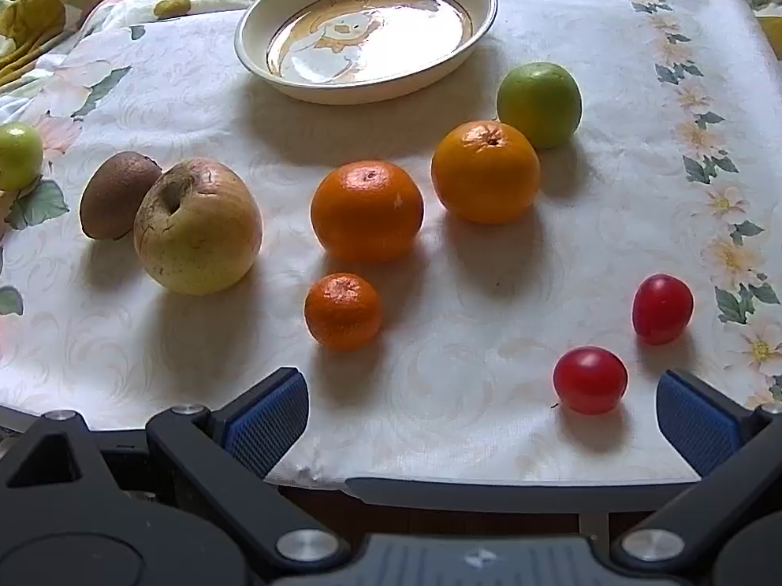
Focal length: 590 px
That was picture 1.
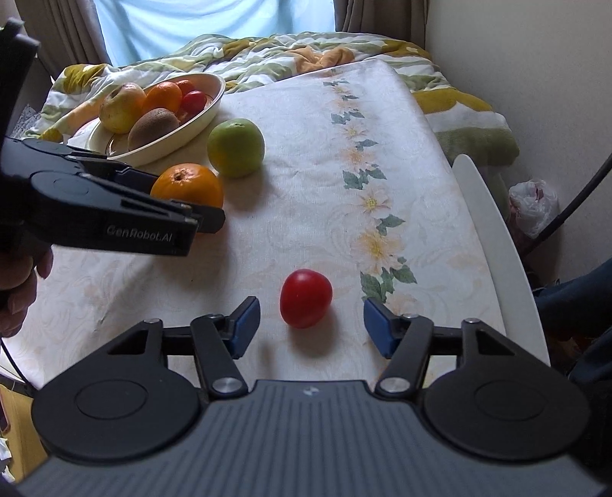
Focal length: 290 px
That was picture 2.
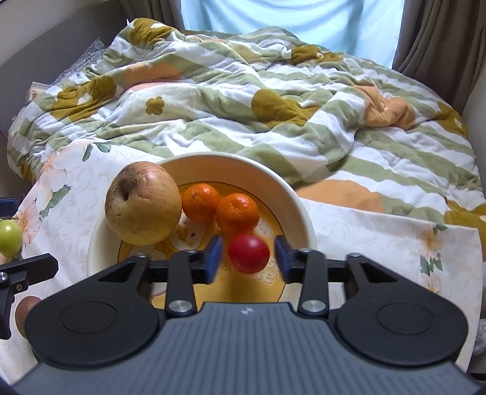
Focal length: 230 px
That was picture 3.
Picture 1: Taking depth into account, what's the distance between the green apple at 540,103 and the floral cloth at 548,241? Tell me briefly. Approximately 8.2 centimeters.
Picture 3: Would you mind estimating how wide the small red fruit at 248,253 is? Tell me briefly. Maybe 3.0 centimeters.
